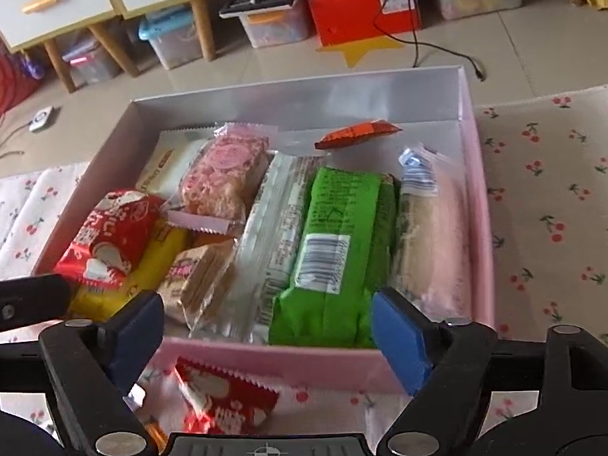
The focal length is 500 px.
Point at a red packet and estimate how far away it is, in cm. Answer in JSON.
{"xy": [361, 132], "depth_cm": 28.7}
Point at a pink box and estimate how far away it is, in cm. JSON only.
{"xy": [428, 102], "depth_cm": 32.1}
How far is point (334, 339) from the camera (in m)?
0.208
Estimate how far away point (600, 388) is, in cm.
6.4
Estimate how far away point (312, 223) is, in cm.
24.1
